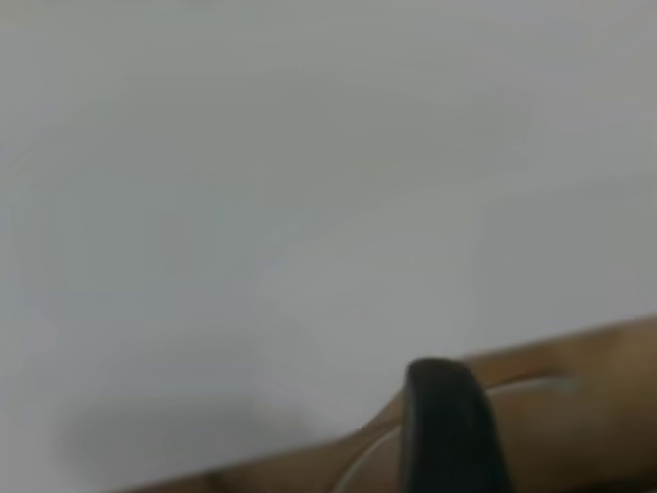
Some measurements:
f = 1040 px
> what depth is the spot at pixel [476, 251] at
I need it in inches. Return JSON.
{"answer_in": 21.5}
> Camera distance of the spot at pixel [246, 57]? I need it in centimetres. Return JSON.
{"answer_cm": 54.5}
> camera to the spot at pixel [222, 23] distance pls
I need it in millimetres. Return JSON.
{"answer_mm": 545}
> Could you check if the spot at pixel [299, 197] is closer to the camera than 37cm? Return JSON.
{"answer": false}
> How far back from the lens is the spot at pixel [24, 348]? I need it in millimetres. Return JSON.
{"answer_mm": 516}
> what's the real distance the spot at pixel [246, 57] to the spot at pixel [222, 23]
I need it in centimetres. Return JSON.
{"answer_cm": 2.2}
